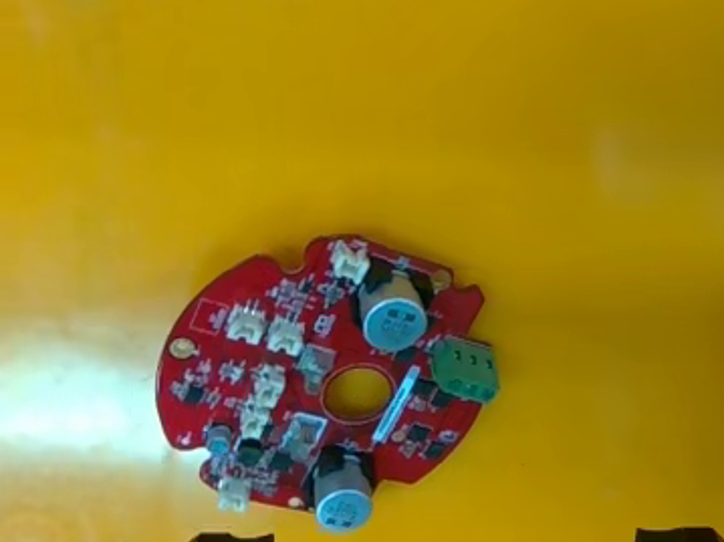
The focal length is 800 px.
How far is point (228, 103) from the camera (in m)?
0.198
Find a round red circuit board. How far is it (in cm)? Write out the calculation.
Position in the image: (335, 399)
Edges: (159, 417), (466, 333)
Span in pixels = √((466 - 159)² + (417 - 333)²) = 318 px
True span ≈ 8.6 cm
Distance from the camera = focal length × true span / span in pixels = 800 × 8.6 / 318 = 21.6 cm
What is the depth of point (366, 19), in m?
0.193
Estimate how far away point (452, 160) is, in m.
0.208
